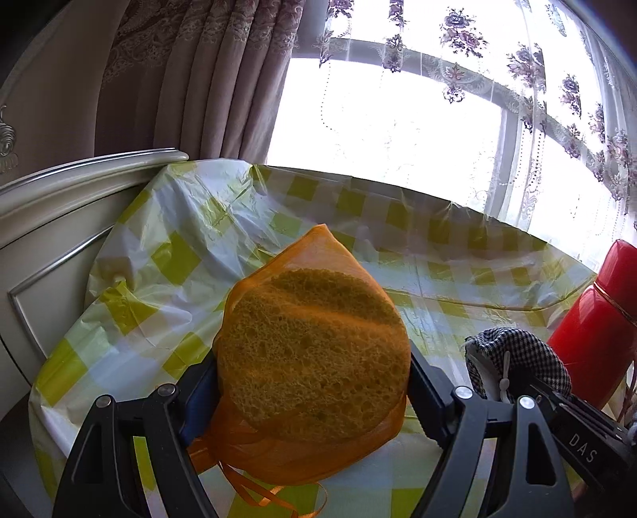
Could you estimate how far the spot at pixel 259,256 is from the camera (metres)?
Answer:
0.406 metres
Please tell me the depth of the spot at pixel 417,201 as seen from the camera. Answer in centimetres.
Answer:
51.7 centimetres
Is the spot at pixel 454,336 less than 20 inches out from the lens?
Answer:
yep
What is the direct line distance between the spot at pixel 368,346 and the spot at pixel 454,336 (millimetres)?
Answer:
305 millimetres
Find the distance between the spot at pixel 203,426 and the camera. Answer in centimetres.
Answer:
7.0 centimetres
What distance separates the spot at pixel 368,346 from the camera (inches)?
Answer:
3.3 inches
